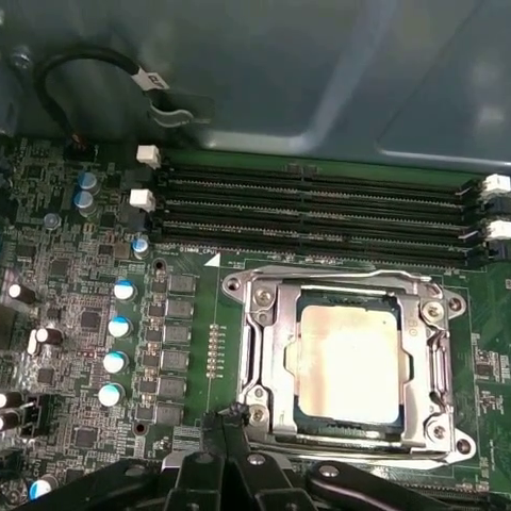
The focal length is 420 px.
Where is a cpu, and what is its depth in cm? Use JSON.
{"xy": [344, 365], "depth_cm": 16.5}
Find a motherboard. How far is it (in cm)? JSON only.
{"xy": [70, 319], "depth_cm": 17.8}
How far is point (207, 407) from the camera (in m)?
0.169
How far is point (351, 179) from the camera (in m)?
0.192
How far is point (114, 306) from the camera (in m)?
0.179
